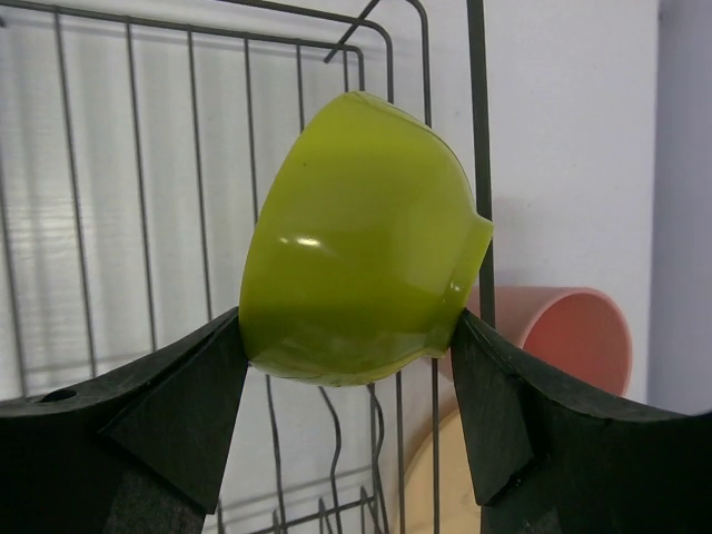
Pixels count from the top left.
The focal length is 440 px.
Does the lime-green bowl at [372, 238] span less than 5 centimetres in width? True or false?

false

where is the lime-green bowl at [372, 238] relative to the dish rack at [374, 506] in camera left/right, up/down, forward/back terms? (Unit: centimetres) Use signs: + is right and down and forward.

(-0.5, -18.6, -20.7)

